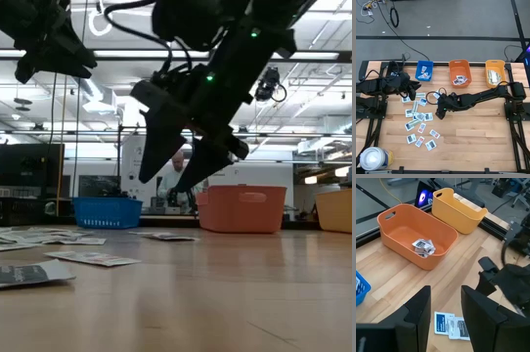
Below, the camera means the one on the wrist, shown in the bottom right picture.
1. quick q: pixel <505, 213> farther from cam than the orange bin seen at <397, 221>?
yep
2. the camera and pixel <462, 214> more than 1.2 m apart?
nope
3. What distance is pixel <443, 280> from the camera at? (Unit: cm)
around 42.6 cm
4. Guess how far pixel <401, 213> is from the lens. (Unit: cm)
around 47.6 cm
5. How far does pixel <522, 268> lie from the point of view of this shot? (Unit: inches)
around 9.1 in
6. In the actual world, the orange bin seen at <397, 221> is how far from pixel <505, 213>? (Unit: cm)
around 298.6 cm
